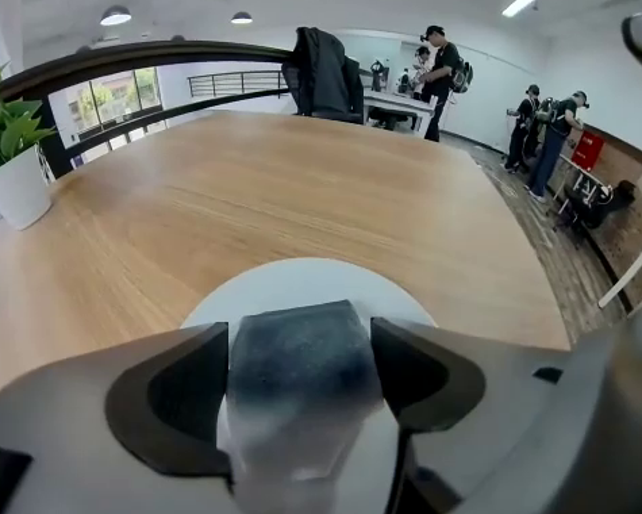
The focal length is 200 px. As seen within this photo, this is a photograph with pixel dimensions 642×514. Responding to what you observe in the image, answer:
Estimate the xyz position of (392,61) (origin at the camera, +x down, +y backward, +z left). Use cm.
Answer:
(-460.5, -349.0, -187.4)

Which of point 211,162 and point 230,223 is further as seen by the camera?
point 211,162

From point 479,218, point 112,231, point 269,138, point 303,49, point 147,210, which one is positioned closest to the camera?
point 112,231

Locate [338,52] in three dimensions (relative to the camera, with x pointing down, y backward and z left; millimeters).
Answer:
(-1195, -850, -135)

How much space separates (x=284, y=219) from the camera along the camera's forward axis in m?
0.19

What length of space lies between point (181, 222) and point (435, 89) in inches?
105.46

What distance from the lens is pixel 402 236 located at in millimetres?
189

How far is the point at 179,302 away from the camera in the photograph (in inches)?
4.56

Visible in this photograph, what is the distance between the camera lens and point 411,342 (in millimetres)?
70

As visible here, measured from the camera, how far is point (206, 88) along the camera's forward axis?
15.278 ft

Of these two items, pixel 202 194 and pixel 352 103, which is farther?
pixel 352 103

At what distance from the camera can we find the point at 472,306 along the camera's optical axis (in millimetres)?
141

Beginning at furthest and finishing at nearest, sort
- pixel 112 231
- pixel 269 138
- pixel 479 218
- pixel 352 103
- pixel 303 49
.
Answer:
pixel 352 103, pixel 303 49, pixel 269 138, pixel 479 218, pixel 112 231

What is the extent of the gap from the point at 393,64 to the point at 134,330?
19.907ft

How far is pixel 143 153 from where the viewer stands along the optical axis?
28.0 centimetres

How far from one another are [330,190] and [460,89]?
2.73 m

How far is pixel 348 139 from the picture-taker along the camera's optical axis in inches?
15.13

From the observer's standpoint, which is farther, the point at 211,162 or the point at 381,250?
the point at 211,162

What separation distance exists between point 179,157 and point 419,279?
0.38 metres

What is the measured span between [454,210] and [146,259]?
1.092 ft

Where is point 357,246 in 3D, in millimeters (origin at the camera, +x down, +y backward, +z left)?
(-8, -174, -31)

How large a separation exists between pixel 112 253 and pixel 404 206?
30.3 centimetres

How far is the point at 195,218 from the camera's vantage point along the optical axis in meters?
0.17
